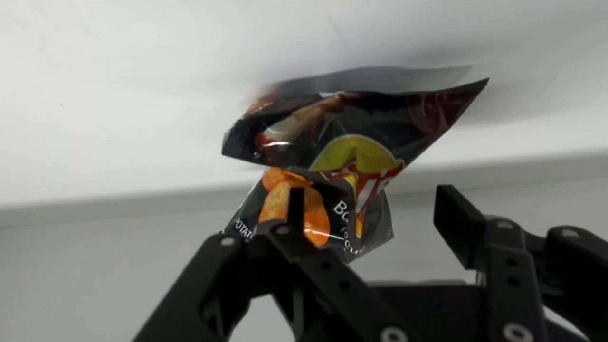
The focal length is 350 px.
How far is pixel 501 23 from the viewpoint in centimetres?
14.4

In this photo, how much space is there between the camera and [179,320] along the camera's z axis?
82 mm

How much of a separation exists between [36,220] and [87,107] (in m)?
0.28

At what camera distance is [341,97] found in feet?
0.49

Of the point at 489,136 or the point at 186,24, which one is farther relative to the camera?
the point at 489,136

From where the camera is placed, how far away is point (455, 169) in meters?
0.29

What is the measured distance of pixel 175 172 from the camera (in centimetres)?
27.8

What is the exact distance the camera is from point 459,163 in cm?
28.2

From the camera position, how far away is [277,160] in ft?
0.52

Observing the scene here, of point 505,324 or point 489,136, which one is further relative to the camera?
point 489,136

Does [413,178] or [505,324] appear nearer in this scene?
[505,324]

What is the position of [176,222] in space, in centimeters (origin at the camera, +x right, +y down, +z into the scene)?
(-14.2, 6.1, 37.8)

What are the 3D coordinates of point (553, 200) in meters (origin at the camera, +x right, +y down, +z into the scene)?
(0.230, 0.031, 0.325)

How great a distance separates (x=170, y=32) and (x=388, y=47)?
9.3 cm

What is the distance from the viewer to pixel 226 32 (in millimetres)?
142

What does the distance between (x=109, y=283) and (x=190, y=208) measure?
0.12 meters

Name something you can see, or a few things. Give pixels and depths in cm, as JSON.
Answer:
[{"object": "white bottom shelf", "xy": [118, 128], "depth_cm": 21.1}]

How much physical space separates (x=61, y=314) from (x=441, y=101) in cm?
42.3
